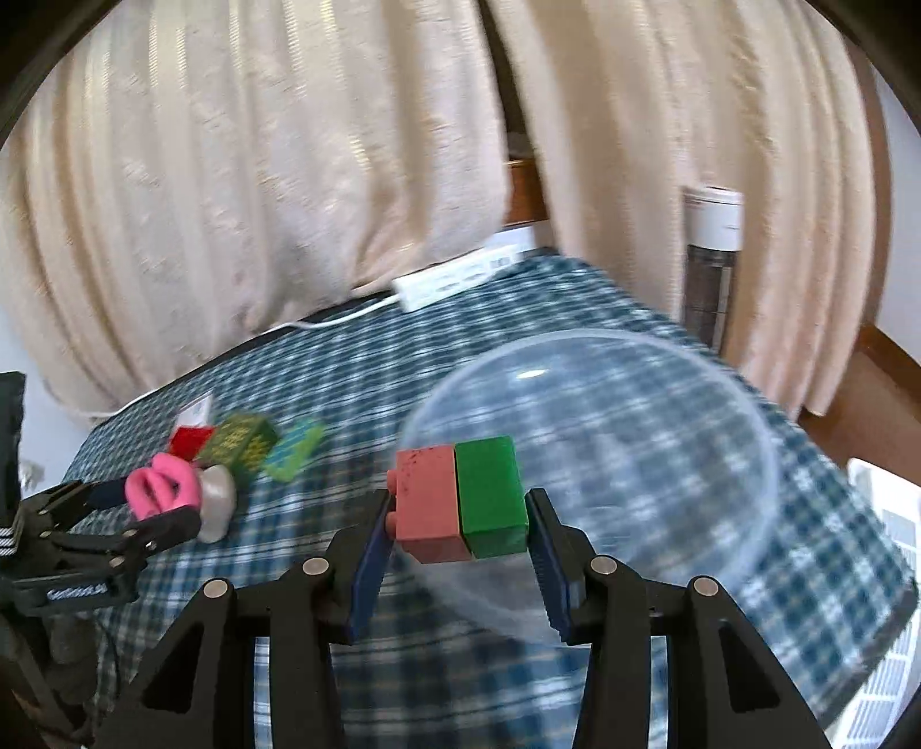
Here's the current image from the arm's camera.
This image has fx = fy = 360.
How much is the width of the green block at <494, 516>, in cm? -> 1.9 centimeters
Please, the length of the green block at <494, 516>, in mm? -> 37 millimeters
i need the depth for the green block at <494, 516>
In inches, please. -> 3.8 inches
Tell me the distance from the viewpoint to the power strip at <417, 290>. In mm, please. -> 451 millimeters
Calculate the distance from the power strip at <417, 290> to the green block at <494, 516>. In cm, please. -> 40.4 centimeters
